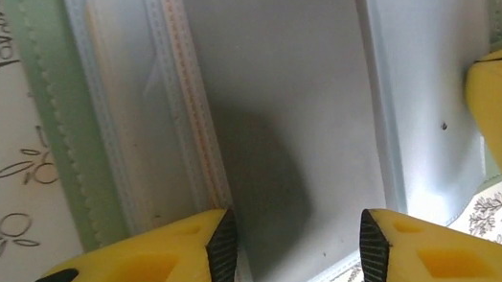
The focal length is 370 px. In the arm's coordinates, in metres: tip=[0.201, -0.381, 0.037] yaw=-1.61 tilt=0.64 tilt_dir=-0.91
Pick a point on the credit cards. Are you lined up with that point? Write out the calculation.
Credit cards: pixel (280, 119)
Going straight down, the gripper lands at: (275, 209)
Offset right in the image ≈ 0.001 m
Offset up in the image ≈ 0.026 m
Image right, in the arm's axes = (cos(yaw), sin(yaw)) = (cos(-1.61), sin(-1.61)) = (-0.039, -0.999)
Image up, in the arm's axes = (-sin(yaw), cos(yaw)) = (0.999, -0.039)
Move = offset right * image right + offset up * image up = 0.001 * (-0.039, -0.999) + 0.026 * (0.999, -0.039) = (0.026, -0.002) m
New position = tip + move = (0.201, -0.381) + (0.026, -0.002) = (0.227, -0.383) m
Length of the move = sqrt(0.026^2 + (-0.002)^2) = 0.026 m
Lined up (within 0.02 m)? 0.026 >= 0.02, so no
